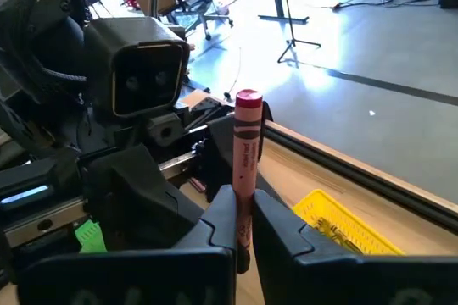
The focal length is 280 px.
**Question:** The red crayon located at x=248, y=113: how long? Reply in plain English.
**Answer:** The span of the red crayon located at x=248, y=113 along its longest direction is 55 mm.

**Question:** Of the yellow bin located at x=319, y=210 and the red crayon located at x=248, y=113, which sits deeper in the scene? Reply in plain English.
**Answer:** Of the yellow bin located at x=319, y=210 and the red crayon located at x=248, y=113, the one sitting further away is the yellow bin.

